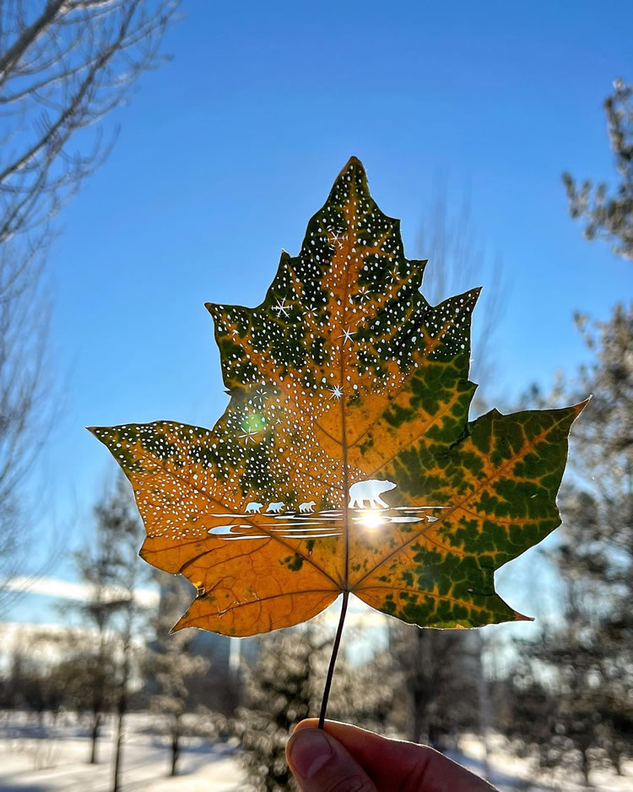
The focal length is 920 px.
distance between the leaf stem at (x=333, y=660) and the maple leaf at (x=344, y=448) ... 6 centimeters
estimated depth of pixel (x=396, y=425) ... 28 centimeters
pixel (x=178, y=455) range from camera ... 28 centimeters
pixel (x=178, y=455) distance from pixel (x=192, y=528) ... 2 centimeters
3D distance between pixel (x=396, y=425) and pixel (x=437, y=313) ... 4 centimeters
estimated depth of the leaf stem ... 26 centimeters
